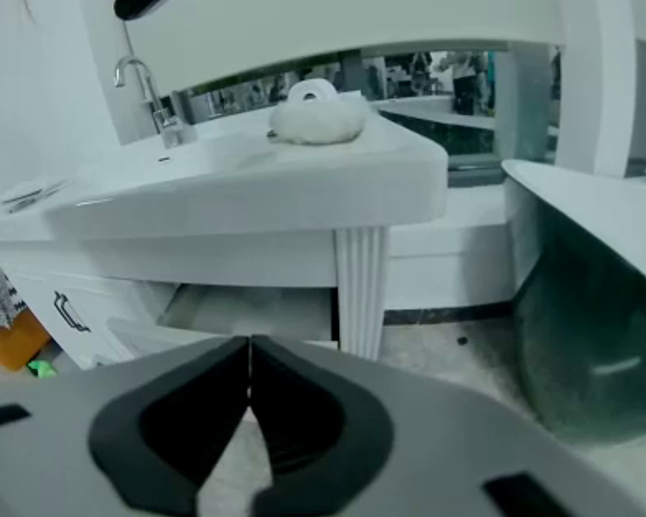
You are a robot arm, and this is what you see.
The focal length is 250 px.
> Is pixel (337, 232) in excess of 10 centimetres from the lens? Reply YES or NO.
YES.
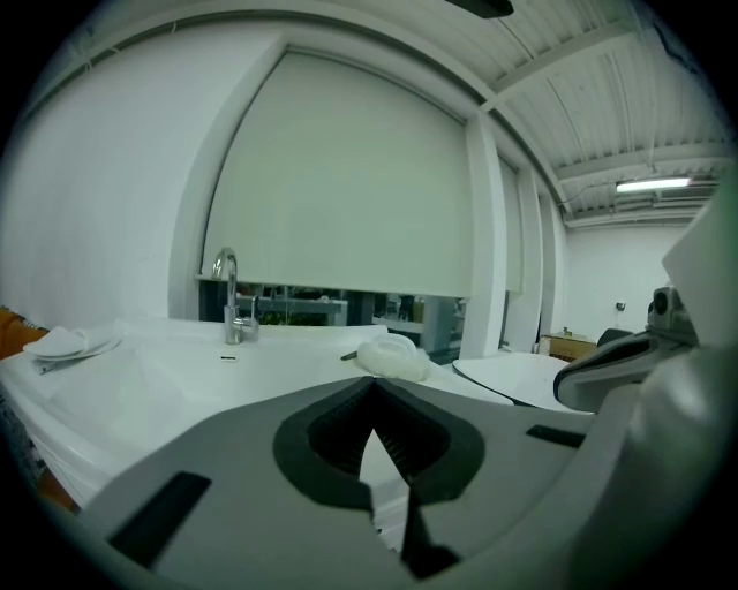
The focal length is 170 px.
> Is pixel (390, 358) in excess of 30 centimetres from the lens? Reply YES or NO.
YES.
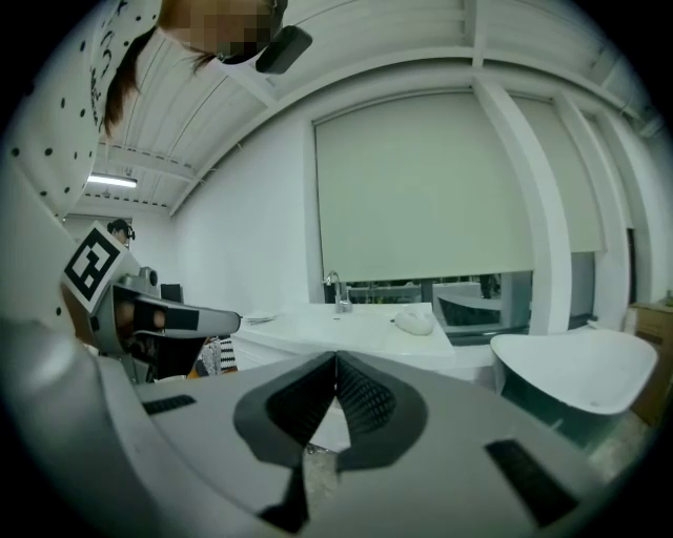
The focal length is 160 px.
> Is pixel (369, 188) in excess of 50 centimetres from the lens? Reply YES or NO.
YES.
